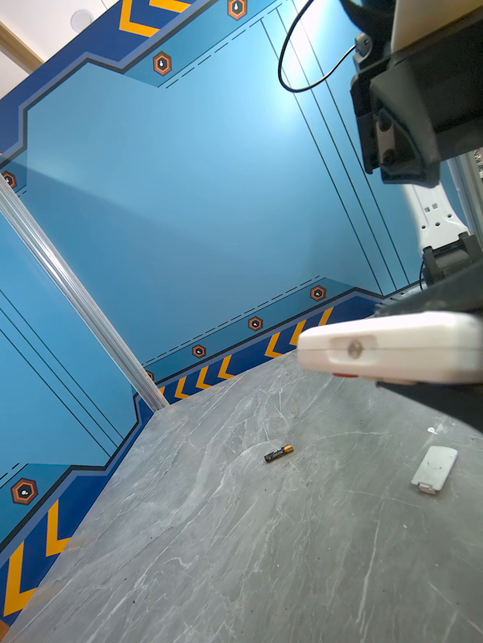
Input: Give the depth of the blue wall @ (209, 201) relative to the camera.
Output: approx. 30.8 inches
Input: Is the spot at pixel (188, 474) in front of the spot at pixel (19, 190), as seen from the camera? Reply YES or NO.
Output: YES
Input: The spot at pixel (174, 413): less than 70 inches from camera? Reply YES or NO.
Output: YES
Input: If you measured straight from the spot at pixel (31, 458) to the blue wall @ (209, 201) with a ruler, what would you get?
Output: approx. 28.5 inches
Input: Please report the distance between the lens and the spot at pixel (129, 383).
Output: approx. 34.2 inches
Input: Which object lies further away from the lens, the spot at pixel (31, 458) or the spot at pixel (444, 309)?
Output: the spot at pixel (31, 458)
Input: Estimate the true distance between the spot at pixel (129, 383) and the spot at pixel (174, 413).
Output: approx. 8.0 inches
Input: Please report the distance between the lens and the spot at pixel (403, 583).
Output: approx. 7.8 inches
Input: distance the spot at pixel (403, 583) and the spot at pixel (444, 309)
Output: approx. 10.3 inches
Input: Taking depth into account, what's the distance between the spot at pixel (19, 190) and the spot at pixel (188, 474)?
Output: approx. 34.7 inches
